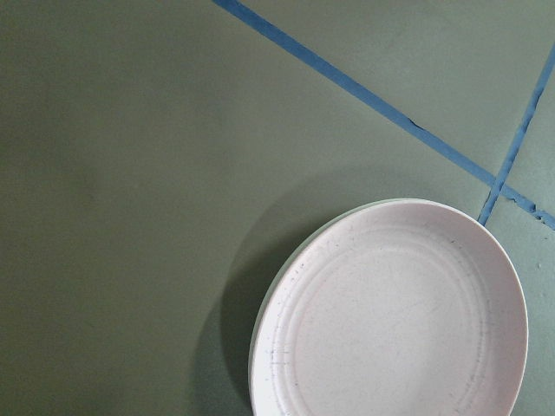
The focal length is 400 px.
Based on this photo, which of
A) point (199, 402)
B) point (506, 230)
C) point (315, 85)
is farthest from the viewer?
point (506, 230)

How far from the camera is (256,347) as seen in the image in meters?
0.266

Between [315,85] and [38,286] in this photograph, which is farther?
[315,85]

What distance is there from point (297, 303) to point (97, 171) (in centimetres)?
16.1

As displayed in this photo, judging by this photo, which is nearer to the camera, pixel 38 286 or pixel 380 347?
pixel 38 286

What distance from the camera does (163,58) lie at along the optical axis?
10.76 inches

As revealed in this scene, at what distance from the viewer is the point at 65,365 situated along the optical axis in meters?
0.260

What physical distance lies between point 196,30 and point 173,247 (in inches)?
5.94

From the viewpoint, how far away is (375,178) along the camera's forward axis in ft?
1.047

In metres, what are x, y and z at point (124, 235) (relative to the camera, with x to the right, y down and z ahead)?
(-0.102, 0.017, 0.269)

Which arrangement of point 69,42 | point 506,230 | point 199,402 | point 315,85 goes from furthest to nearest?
point 506,230 > point 315,85 > point 199,402 > point 69,42

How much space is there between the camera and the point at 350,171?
31.4 cm

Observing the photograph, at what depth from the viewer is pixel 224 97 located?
28.6 centimetres

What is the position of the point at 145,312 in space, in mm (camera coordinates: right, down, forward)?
(-90, 69, 274)

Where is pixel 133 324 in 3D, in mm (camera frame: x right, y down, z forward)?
(-98, 77, 272)

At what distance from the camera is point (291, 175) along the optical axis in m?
0.301

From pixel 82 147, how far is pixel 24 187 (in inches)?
1.66

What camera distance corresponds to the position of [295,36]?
0.299 meters

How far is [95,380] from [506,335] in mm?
312

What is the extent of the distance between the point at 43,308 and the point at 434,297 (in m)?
0.281

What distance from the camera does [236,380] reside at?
0.946ft

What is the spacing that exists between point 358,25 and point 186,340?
0.270m

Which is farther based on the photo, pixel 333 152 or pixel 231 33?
pixel 333 152
